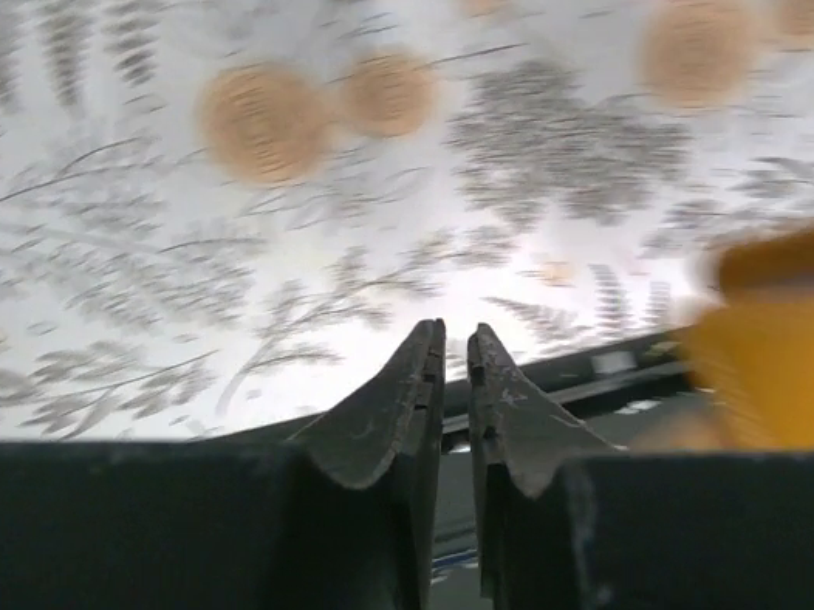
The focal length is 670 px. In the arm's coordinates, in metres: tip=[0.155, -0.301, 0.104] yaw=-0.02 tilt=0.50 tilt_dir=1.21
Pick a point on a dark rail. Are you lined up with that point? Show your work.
Dark rail: at (608, 366)
Going straight down, the gripper lands at: (407, 201)
Error right in the picture ~ 0.084 m
Error up in the picture ~ -0.079 m
Picture right, in the arm's axes = (cos(yaw), sin(yaw)) = (cos(-0.02), sin(-0.02)) = (1.000, -0.020)
Picture up, in the arm's axes = (-sin(yaw), cos(yaw)) = (0.020, 1.000)
Move = error right * picture right + error up * picture up = 0.084 * (1.000, -0.020) + (-0.079) * (0.020, 1.000) = (0.082, -0.081) m
New position = tip + move = (0.155, -0.301) + (0.082, -0.081) = (0.237, -0.382) m
Distance to move = sqrt(0.082**2 + (-0.081)**2) = 0.115 m
Lined up (within 0.02 m)? 0.115 >= 0.02, so no
